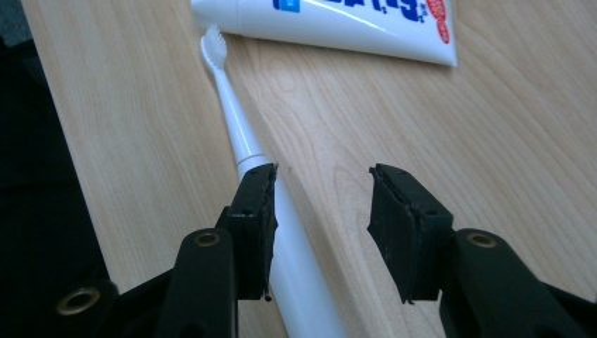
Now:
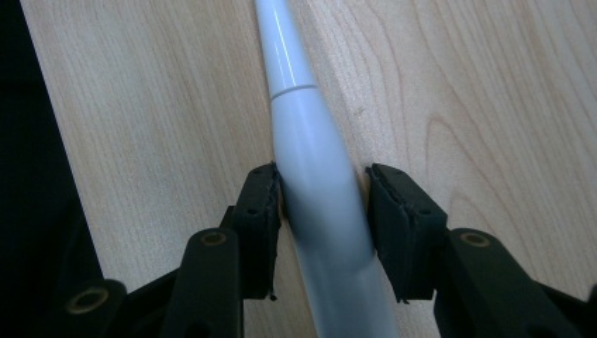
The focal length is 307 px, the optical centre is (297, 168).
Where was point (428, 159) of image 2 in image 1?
[338, 194]
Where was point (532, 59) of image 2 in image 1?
[389, 125]
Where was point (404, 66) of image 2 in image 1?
[313, 138]
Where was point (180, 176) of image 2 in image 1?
[175, 228]
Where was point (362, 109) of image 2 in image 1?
[290, 167]
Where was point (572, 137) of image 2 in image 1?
[423, 167]
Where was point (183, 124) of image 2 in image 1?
[175, 193]
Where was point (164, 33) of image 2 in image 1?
[158, 137]
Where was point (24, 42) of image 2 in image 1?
[63, 154]
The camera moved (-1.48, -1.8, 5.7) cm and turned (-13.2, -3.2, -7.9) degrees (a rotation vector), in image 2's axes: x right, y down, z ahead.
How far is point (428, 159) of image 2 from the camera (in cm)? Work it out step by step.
Match in image 1: (338, 194)
Lens distortion: small
Without the rotation = (338, 194) rotated by (13.2, 3.2, 7.9) degrees = (357, 130)
Shift in x = 357 − 428 = -71 px
Pixels from centre = 357 − 297 = 60 px
Depth = (focal length × move right − pixels from centre × move ahead) / shift = (307 × (-1.48) − 60 × 5.7) / (-71) = (-454.36 − 342) / (-71) = -796.36 / (-71) = 11.2 cm
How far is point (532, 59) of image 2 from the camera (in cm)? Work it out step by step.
Match in image 1: (389, 125)
Lens distortion: small
Without the rotation = (389, 125) rotated by (13.2, 3.2, 7.9) degrees = (425, 63)
Shift in x = 425 − 532 = -107 px
Pixels from centre = 425 − 297 = 128 px
Depth = (focal length × move right − pixels from centre × move ahead) / shift = (307 × (-1.48) − 128 × 5.7) / (-107) = (-454.36 − 729.6) / (-107) = -1183.96 / (-107) = 11.1 cm
